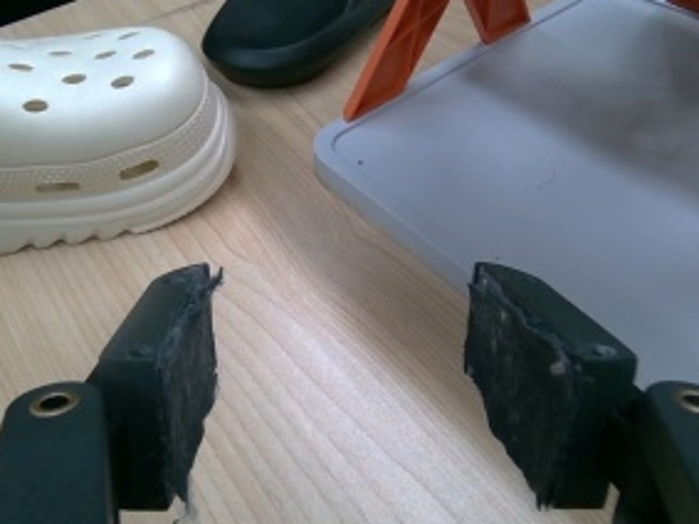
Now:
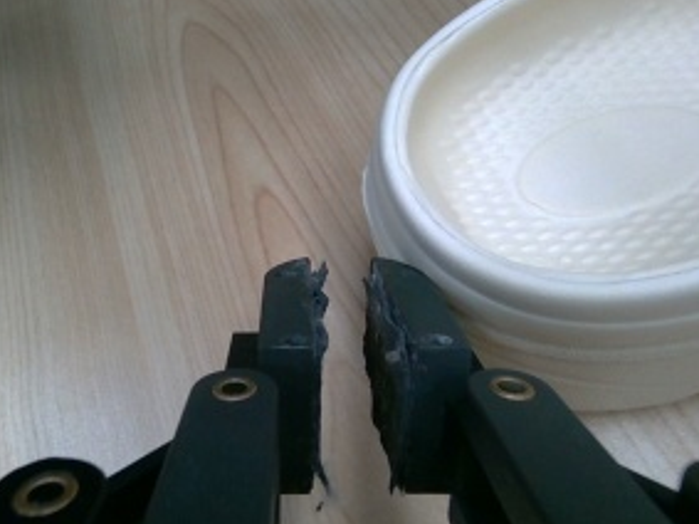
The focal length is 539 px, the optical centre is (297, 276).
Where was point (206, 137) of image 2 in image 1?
out of view
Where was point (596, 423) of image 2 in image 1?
hidden
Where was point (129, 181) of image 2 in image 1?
out of view
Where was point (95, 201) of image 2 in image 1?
out of view
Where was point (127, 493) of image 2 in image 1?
on the gripper
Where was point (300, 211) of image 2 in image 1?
out of view
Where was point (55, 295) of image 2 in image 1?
out of view
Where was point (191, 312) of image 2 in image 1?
out of view
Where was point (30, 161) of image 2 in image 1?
out of view
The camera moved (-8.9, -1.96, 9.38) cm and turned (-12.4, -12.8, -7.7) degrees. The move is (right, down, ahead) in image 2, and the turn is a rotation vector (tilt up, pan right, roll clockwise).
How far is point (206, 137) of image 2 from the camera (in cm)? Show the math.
Same point in image 1: out of view, so can't triangulate
Depth by eye ≈ 17.7 cm
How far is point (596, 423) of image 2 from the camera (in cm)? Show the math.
Same point in image 1: hidden, so can't triangulate
Depth by eye ≈ 9.6 cm
